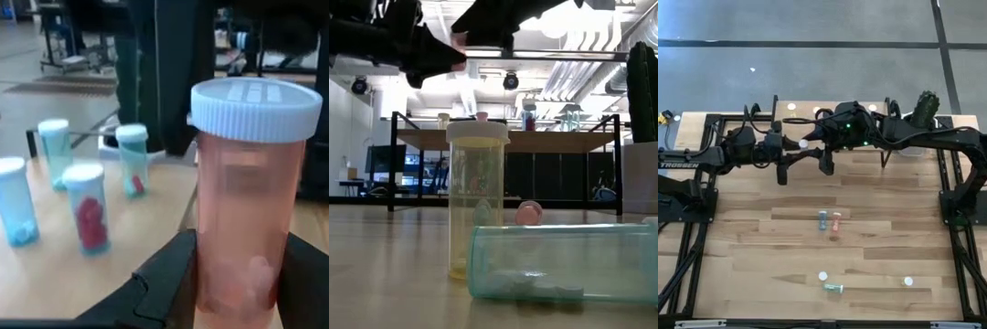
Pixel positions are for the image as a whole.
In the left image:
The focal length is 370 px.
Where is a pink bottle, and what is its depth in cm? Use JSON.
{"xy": [252, 204], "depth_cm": 8.1}
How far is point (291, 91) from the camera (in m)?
0.082
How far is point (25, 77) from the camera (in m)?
4.967
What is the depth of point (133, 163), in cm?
32.8
